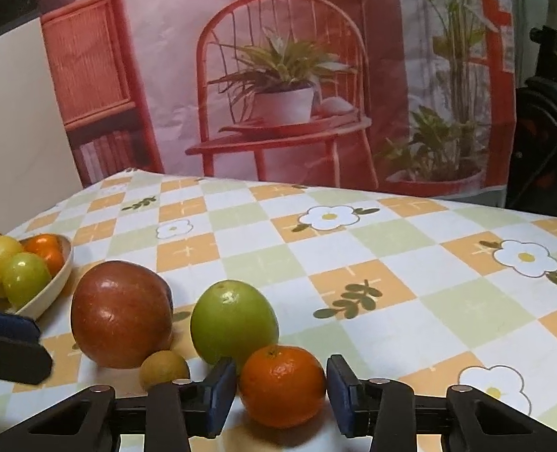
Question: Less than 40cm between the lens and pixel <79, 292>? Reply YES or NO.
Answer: YES.

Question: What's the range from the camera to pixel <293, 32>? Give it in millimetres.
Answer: The camera is 791mm from pixel <293, 32>.

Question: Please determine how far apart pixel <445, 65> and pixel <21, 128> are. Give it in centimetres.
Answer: Around 127.1cm.

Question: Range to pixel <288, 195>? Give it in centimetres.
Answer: Somewhere near 41.1cm.

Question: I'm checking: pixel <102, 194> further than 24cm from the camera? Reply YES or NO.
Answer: YES.

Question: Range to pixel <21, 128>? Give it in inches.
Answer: Close to 38.8in.

